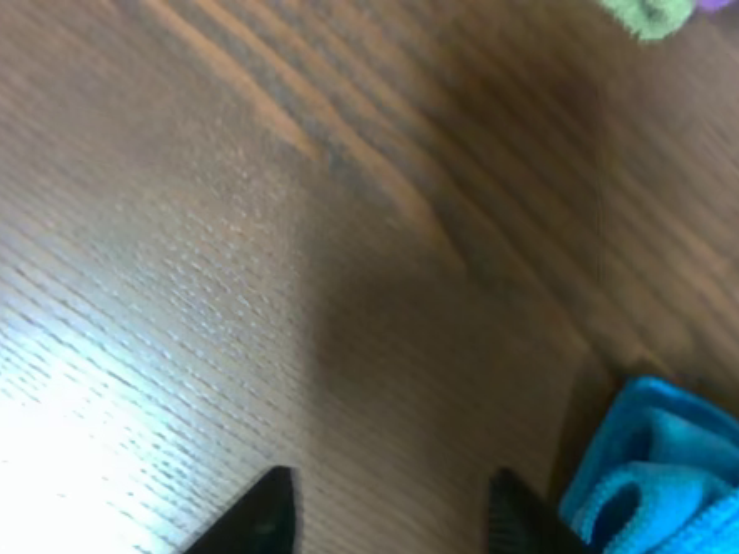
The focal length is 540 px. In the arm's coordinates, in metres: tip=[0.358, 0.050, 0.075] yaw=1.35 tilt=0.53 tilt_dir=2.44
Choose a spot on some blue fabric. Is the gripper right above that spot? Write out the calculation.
Blue fabric: pixel (699, 511)
Going straight down, the gripper lands at: (314, 406)
Offset right in the picture ≈ 0.106 m
Offset up in the picture ≈ -0.026 m
Picture right, in the arm's axes = (cos(yaw), sin(yaw)) = (cos(1.35), sin(1.35)) = (0.219, 0.976)
Picture up, in the arm's axes = (-sin(yaw), cos(yaw)) = (-0.976, 0.219)
Move = offset right · picture right + offset up · picture up = 0.106 · (0.219, 0.976) + (-0.026) · (-0.976, 0.219) = (0.049, 0.098) m
New position = tip + move = (0.358, 0.050) + (0.049, 0.098) = (0.407, 0.148) m
Distance to move = √(0.049² + 0.098²) = 0.110 m
Lined up (within 0.02 m)? 0.110 ≥ 0.02, so no
